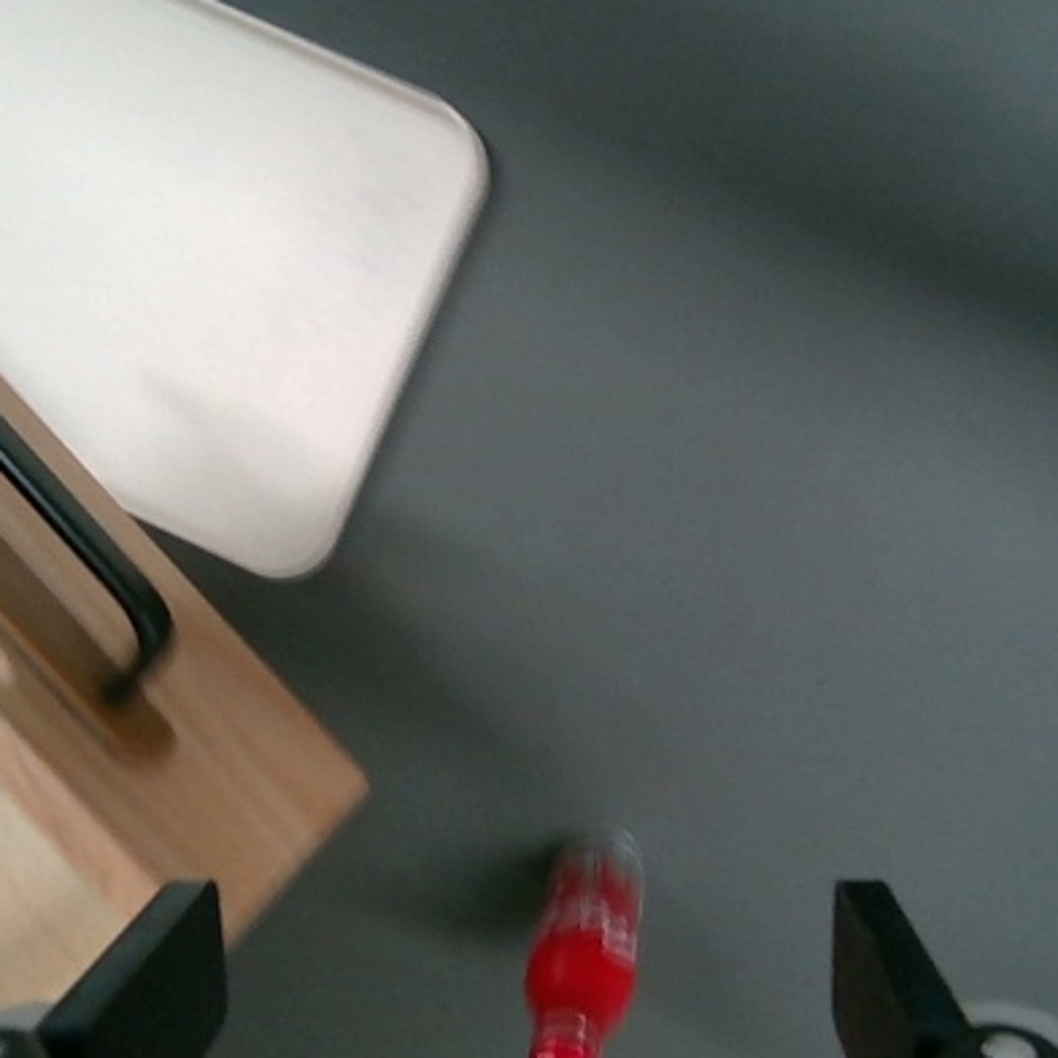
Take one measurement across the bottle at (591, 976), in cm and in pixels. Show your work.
Real size ~ 5.0 cm
Endpoints: (527, 974), (638, 979)
Size in the image = sqrt((638 - 527)**2 + (979 - 974)**2) = 111 px
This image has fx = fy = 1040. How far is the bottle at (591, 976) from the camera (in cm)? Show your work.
Depth = focal length * real size / size in the image = 1040 * 5.0 / 111 = 46.8 cm
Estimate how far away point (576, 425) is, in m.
0.56
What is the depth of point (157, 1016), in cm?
12.0
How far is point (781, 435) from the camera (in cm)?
55.5
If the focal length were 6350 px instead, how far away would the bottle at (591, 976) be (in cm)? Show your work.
Depth = focal length * real size / size in the image = 6350 * 5.0 / 111 = 286.0 cm
